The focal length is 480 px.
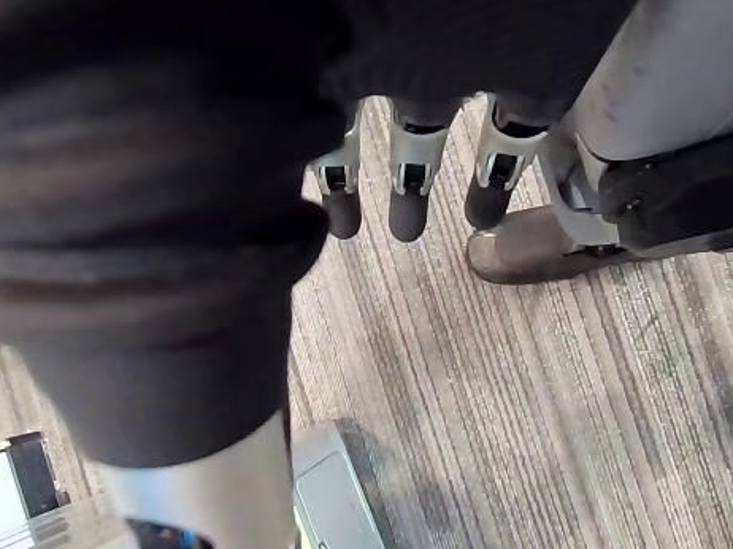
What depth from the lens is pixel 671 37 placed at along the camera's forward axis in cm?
8.7

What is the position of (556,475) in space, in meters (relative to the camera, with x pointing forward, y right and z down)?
(0.448, 0.185, 0.195)

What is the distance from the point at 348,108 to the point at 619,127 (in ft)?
0.31

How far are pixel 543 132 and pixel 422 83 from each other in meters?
0.07

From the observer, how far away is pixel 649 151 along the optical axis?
137 mm

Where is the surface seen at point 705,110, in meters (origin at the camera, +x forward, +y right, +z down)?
(0.110, 0.082, -0.040)

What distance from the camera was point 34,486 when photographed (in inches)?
29.09

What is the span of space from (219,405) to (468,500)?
495 millimetres

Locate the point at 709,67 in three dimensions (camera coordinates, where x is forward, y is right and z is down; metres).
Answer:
(0.093, 0.071, -0.043)

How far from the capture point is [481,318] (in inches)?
18.68

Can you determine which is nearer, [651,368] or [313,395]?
[651,368]

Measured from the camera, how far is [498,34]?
6.8cm

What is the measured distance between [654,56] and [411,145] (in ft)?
0.23

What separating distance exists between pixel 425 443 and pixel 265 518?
0.46 meters

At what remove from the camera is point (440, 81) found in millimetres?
79

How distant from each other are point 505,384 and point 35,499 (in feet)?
2.33

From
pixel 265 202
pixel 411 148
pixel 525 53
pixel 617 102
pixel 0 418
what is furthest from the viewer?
pixel 0 418

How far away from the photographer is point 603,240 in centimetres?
22.0

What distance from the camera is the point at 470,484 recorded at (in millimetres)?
484

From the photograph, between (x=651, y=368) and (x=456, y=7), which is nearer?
(x=456, y=7)

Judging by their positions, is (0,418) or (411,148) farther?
(0,418)

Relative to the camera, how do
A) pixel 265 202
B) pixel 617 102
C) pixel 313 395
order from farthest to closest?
pixel 313 395 > pixel 617 102 > pixel 265 202

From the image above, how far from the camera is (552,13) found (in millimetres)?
64
